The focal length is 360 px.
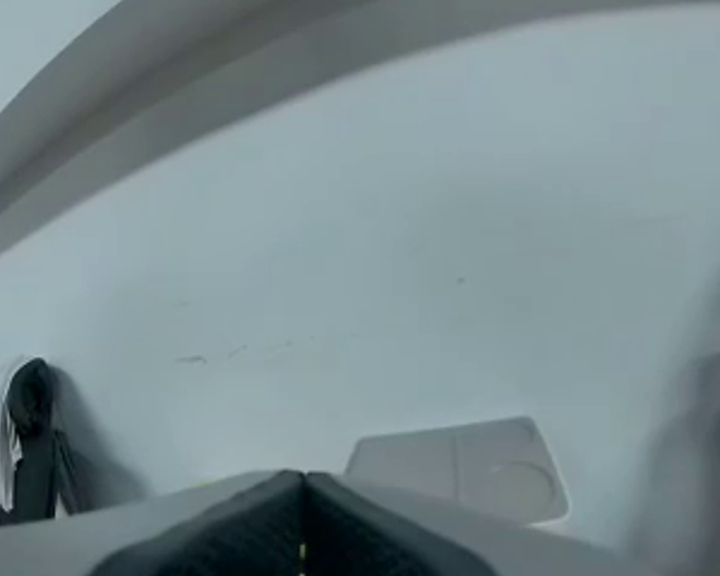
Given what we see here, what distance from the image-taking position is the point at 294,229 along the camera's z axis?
51.2 centimetres

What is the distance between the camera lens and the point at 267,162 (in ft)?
1.648

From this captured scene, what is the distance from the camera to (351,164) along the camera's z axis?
48.3 centimetres

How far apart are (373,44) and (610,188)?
0.368 meters

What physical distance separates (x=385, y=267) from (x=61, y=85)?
598 mm

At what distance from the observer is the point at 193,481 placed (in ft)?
2.094

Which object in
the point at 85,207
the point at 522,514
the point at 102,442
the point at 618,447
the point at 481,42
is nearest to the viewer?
the point at 522,514

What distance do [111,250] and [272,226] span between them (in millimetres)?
343

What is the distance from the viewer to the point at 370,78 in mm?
459

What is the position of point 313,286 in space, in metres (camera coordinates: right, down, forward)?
(-0.067, -0.002, 0.522)

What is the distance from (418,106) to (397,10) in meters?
0.145

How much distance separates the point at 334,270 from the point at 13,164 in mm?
765

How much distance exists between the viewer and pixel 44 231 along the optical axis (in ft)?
2.019

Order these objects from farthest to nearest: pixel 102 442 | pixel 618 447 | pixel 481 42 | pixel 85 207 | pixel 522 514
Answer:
pixel 102 442, pixel 85 207, pixel 618 447, pixel 481 42, pixel 522 514

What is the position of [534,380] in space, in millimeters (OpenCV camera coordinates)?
(246, 128, 488)

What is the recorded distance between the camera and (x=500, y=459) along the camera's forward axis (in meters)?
0.408

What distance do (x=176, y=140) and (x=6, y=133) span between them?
358 millimetres

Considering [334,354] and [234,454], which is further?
[234,454]

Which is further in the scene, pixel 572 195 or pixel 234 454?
pixel 234 454

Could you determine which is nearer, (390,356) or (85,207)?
(390,356)

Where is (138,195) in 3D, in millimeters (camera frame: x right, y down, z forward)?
(-385, -166, 552)

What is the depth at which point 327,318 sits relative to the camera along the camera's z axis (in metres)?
0.526

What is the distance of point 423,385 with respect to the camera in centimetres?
51.6
